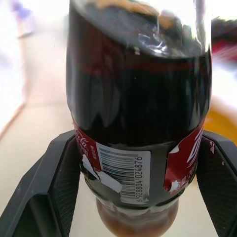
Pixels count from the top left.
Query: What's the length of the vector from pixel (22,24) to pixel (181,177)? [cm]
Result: about 40.1 centimetres
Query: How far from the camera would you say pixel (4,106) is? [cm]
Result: about 19.5 centimetres
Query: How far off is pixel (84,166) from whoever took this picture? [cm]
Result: about 7.2 centimetres
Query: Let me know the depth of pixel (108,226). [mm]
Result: about 92 millimetres
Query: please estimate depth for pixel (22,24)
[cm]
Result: about 35.6 centimetres
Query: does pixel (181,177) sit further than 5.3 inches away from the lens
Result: no
